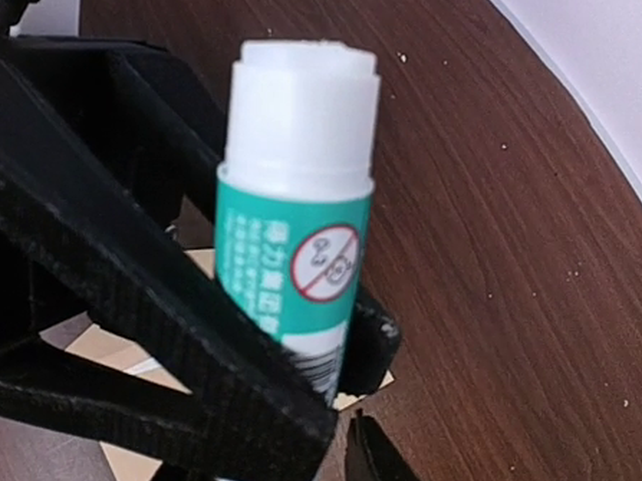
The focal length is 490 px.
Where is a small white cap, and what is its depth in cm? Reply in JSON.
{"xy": [303, 101], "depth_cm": 5.1}
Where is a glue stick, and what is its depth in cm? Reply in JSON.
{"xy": [293, 197], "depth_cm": 5.3}
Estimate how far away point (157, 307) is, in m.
0.05
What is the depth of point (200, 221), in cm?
38.6
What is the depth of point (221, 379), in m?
0.05
